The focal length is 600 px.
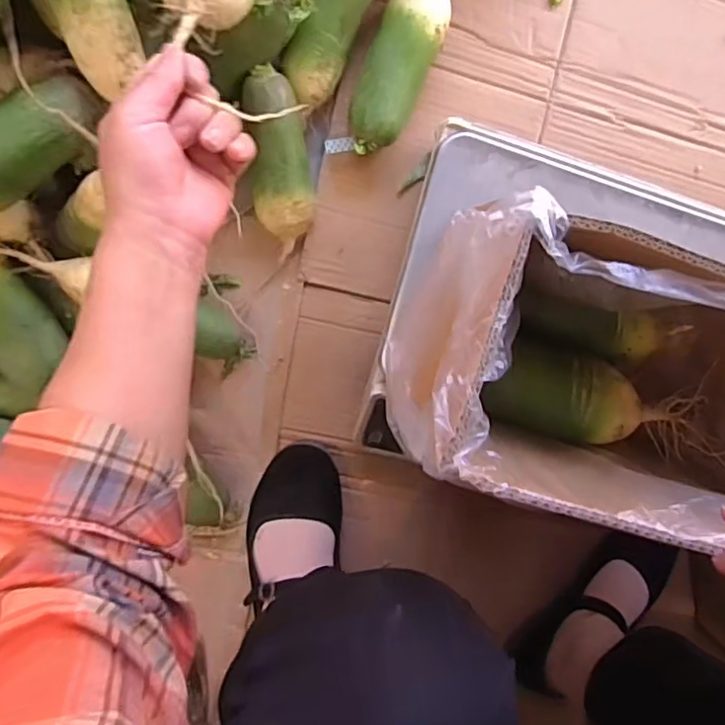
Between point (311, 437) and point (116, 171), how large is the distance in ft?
1.190

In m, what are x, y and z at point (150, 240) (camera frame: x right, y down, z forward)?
(-0.117, -0.070, 0.359)

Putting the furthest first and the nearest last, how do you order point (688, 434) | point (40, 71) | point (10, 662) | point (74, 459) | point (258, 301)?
point (258, 301) → point (40, 71) → point (688, 434) → point (74, 459) → point (10, 662)

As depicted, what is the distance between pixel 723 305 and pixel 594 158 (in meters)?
0.392

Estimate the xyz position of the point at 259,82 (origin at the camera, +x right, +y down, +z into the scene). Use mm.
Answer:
(-84, -238, 521)

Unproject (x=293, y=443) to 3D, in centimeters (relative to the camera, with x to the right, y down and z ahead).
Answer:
(-6.8, 8.5, 65.5)

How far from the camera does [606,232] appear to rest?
10.34 inches

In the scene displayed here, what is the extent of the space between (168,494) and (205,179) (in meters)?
0.192

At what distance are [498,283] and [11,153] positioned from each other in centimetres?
38.6

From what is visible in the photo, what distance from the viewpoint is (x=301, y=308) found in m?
0.621

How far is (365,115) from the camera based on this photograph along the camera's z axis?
54.8 centimetres

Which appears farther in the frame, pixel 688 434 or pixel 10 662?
pixel 688 434

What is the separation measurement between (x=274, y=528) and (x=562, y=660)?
32.1 cm

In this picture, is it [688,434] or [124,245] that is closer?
[124,245]

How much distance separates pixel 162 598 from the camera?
0.340 meters

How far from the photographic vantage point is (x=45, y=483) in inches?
12.90

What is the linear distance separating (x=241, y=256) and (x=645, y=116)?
1.457 feet

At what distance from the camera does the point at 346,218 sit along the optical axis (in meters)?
0.608

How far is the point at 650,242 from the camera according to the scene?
0.264 m

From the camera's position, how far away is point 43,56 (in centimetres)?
49.6

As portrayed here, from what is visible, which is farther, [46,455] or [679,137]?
[679,137]

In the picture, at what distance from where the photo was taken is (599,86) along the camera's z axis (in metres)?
0.593

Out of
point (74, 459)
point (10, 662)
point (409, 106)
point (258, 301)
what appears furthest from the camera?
point (258, 301)
